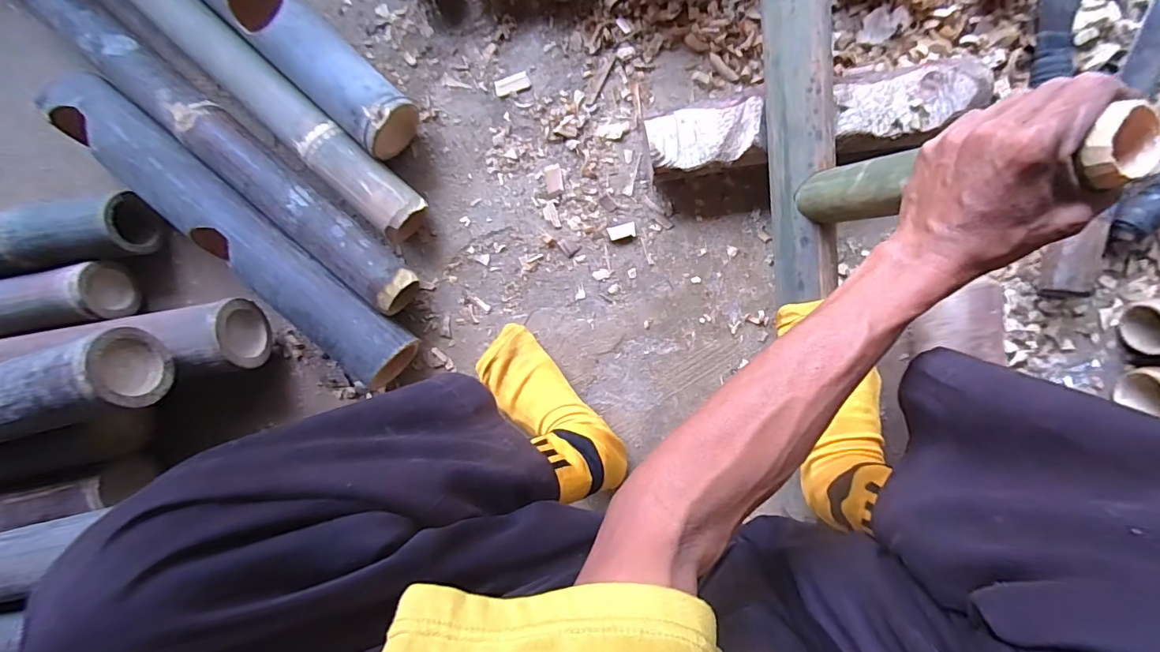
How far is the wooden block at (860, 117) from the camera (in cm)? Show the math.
Edges: (649, 150), (993, 95)
Actual size ~ 34.8 cm
Apparent size = sqrt((993 - 649)**2 + (150 - 95)**2) = 348 px
Focal length ~ 490 px
Depth = focal length * actual size / apparent size = 490 * 34.8 / 348 = 49.0 cm
